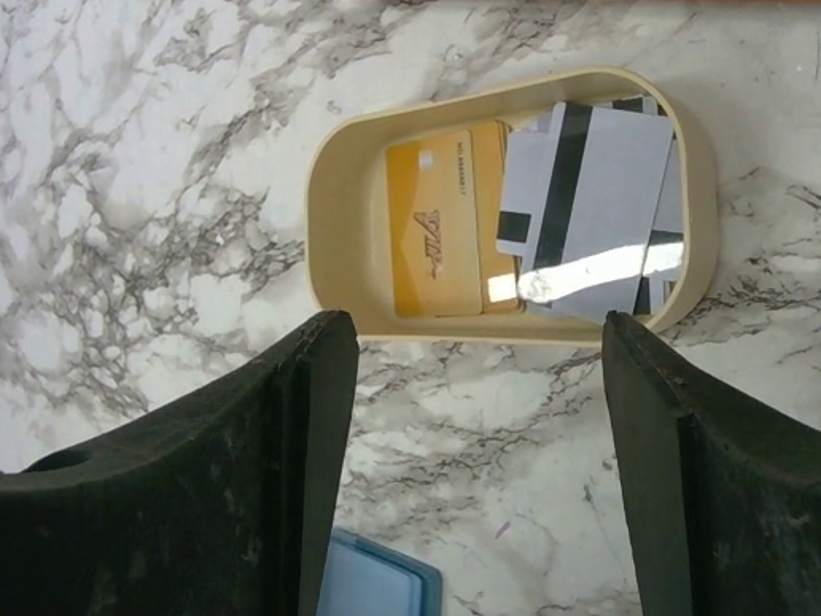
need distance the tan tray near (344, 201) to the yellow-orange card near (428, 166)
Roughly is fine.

Around 5 cm

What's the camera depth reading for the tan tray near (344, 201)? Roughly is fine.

Around 35 cm

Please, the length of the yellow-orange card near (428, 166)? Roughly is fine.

Around 9 cm

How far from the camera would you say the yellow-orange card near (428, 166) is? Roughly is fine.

Around 33 cm

